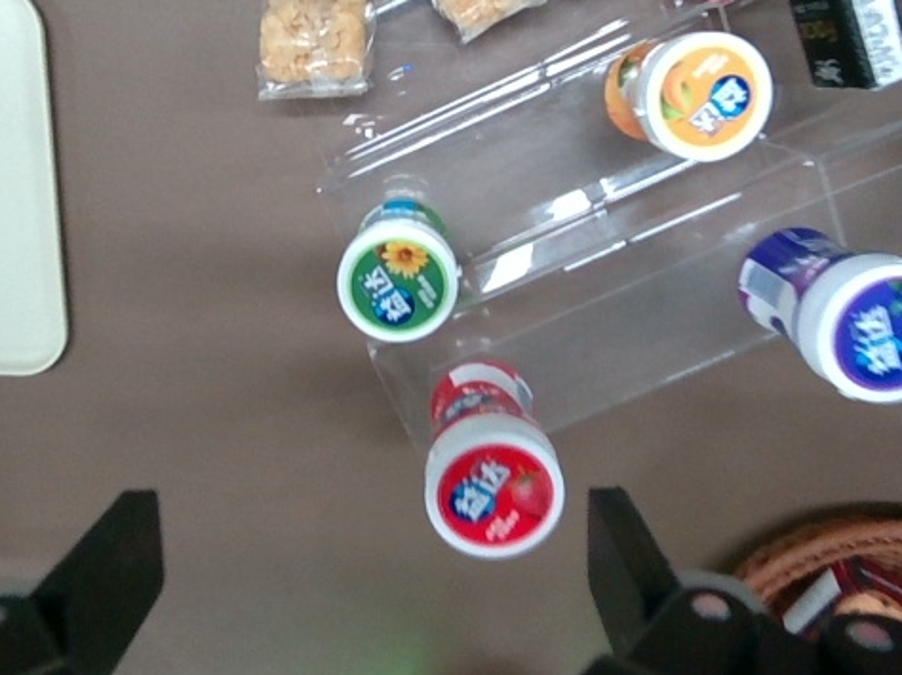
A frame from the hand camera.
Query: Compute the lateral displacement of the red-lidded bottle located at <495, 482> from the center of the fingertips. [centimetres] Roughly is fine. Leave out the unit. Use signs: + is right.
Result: 4
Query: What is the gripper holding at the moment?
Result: Nothing
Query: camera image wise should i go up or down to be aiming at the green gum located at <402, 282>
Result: up
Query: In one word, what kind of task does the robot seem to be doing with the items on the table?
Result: Sorting
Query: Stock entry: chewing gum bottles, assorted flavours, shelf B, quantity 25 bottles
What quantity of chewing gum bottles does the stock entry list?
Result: 25 bottles
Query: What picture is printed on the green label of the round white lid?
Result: It shows a yellow flower.
